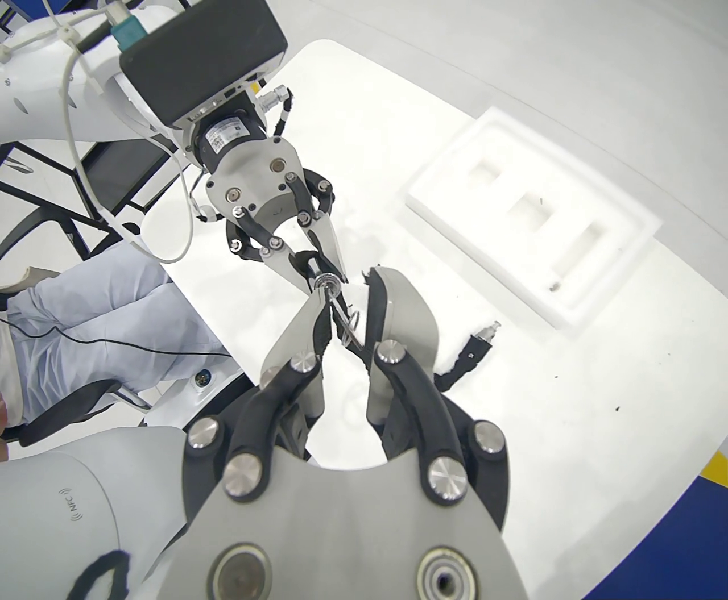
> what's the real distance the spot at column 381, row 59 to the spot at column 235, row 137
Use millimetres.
1538 millimetres.
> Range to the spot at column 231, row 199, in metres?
0.193 metres.
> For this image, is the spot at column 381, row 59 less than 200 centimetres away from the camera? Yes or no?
Yes.
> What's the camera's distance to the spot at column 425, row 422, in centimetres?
6.7 centimetres.
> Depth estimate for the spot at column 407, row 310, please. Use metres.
0.094 metres.
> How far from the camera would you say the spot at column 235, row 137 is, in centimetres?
19.7 centimetres.
